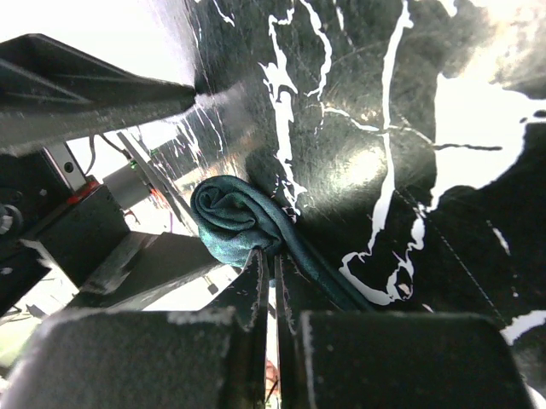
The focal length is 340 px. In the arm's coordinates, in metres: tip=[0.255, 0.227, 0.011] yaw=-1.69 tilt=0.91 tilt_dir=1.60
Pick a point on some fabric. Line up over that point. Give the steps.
Fabric: pixel (237, 219)
Spot straight below the gripper: (285, 242)
Offset right in the image ≈ -0.013 m
Offset up in the image ≈ 0.019 m
Image right, in the arm's axes = (cos(yaw), sin(yaw)) = (cos(-1.69), sin(-1.69)) = (-0.119, -0.993)
Image up, in the arm's axes = (-sin(yaw), cos(yaw)) = (0.993, -0.119)
Move = offset right × image right + offset up × image up = -0.013 × (-0.119, -0.993) + 0.019 × (0.993, -0.119) = (0.020, 0.011) m
Target = tip + move = (0.255, 0.227) + (0.020, 0.011) = (0.275, 0.238) m
Length of the move = √(0.020² + 0.011²) = 0.023 m
Already lined up (within 0.02 m)? 0.023 ≥ 0.02, so no
